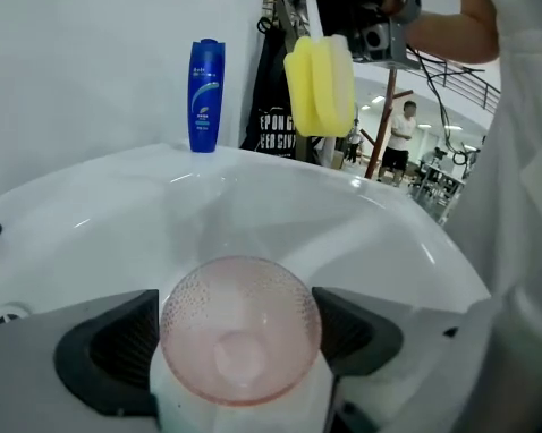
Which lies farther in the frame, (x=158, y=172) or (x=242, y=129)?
(x=242, y=129)

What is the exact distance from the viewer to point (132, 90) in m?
0.157

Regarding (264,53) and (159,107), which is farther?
(264,53)

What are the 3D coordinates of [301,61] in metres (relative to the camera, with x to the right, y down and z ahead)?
(0.031, -0.129, 0.113)

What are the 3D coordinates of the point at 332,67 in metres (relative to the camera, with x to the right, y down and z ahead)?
(0.055, -0.117, 0.109)

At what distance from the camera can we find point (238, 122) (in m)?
0.442

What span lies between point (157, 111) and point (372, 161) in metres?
0.798

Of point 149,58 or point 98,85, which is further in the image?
point 149,58

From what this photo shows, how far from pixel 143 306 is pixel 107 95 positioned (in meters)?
0.262

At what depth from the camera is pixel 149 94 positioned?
186 millimetres

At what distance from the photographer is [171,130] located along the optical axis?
0.256 m

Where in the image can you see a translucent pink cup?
(239,328)

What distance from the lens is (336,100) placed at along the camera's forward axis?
12.2 cm

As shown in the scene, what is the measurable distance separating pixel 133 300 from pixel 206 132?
25.4 centimetres

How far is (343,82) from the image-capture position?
0.381 ft

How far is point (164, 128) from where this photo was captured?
24.0 cm

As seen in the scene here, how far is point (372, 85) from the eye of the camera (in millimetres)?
3669
